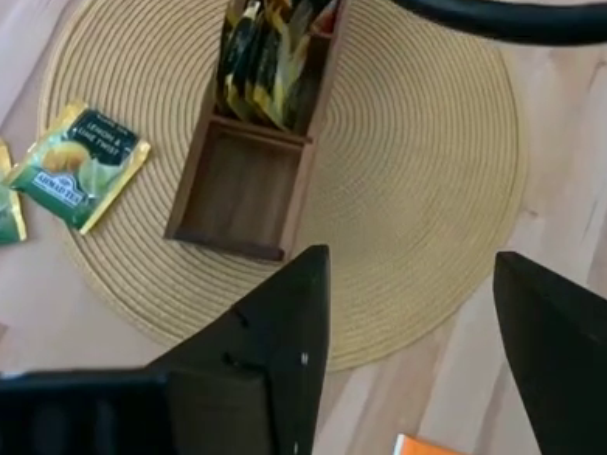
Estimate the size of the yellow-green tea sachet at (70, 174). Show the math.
Physical size ≈ 7.3 cm
Endpoints: (45, 207), (112, 122)
Apparent size = √((112 - 45)² + (207 - 122)²) = 108 px
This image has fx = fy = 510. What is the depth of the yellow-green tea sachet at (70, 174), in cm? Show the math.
Distance = focal length × physical size / apparent size = 510 × 7.3 / 108 = 34.5 cm
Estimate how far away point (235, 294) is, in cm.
35.4
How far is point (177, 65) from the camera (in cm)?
37.9
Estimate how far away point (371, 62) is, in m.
0.405
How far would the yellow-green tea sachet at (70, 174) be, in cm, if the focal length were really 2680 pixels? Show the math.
Distance = focal length × physical size / apparent size = 2680 × 7.3 / 108 = 181.1 cm
